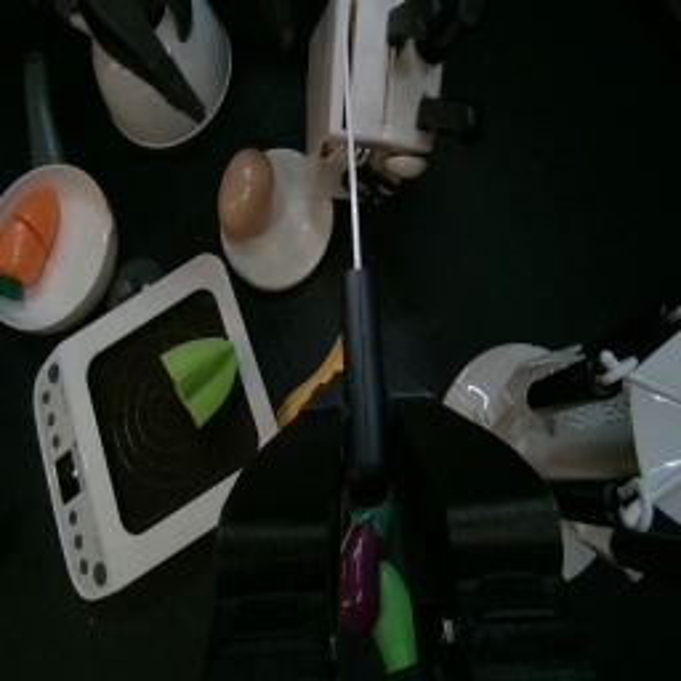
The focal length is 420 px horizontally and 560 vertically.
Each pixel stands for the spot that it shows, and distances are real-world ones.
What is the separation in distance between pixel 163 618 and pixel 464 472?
317mm

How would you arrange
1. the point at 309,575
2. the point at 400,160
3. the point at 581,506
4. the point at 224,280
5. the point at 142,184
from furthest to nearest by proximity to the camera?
the point at 142,184 → the point at 224,280 → the point at 400,160 → the point at 581,506 → the point at 309,575

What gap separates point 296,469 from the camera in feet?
0.281

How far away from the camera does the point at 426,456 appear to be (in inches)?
3.46

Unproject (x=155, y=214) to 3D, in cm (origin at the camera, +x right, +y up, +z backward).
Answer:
(-17.3, 8.6, -38.5)

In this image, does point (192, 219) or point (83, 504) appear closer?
point (83, 504)

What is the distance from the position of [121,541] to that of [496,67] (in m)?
0.441

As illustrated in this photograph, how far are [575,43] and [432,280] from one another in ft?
0.752

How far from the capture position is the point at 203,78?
367 millimetres

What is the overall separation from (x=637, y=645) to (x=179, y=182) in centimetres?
46.1

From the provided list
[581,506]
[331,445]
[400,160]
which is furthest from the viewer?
[400,160]

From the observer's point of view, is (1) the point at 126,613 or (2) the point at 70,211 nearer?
(1) the point at 126,613

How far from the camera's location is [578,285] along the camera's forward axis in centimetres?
34.6

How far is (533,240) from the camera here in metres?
0.356

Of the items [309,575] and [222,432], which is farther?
[222,432]

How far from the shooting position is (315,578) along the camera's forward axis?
7.1cm

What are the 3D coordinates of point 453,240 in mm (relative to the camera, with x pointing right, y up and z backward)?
(96, 63, -362)

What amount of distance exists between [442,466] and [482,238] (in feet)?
1.006

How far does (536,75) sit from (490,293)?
0.172 meters

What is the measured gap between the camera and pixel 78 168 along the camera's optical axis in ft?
1.312

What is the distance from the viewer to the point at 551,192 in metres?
0.364

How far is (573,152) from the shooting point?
1.215 ft

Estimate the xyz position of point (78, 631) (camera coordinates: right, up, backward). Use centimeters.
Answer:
(-20.3, -16.9, -31.8)
